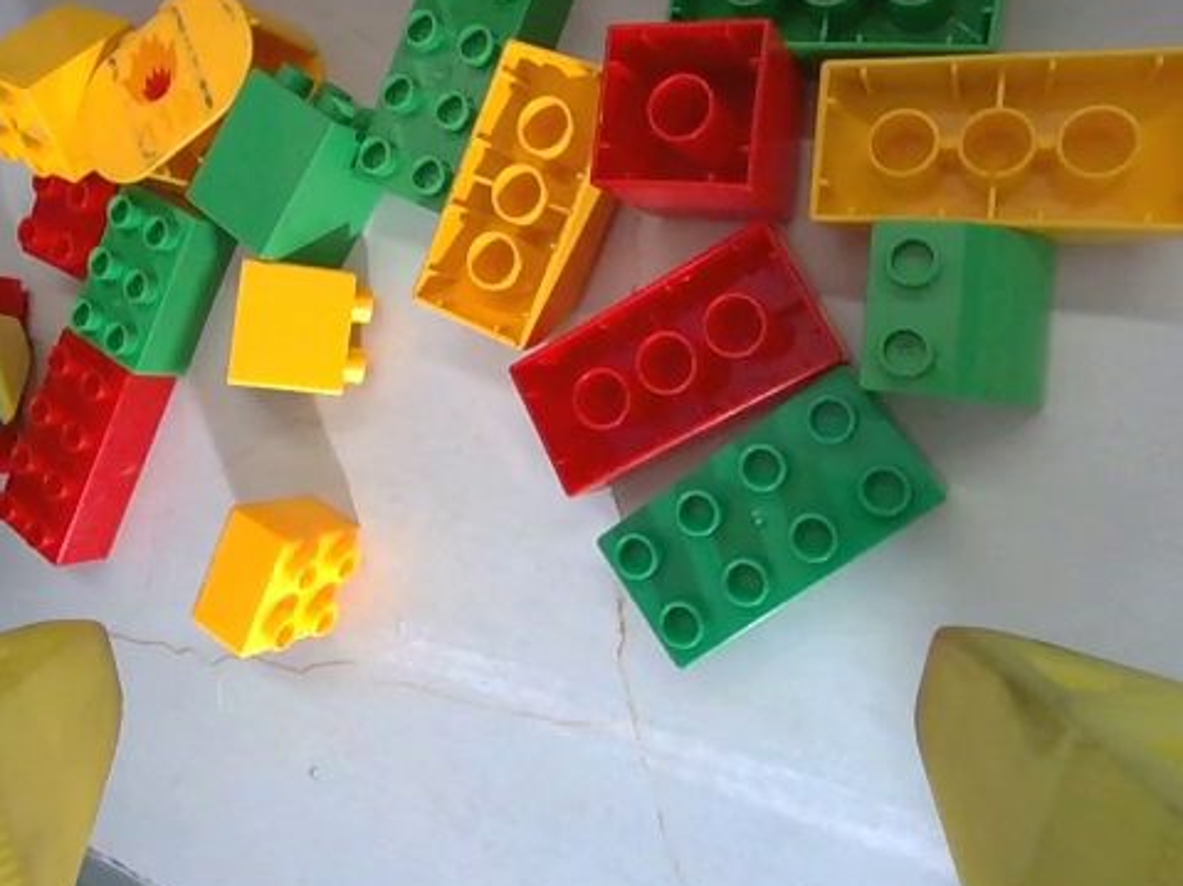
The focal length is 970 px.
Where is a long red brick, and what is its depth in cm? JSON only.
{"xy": [82, 452], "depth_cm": 27.7}
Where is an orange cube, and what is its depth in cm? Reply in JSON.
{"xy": [277, 571], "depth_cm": 23.1}
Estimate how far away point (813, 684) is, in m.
0.203
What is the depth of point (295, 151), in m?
0.234
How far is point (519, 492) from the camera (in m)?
0.237
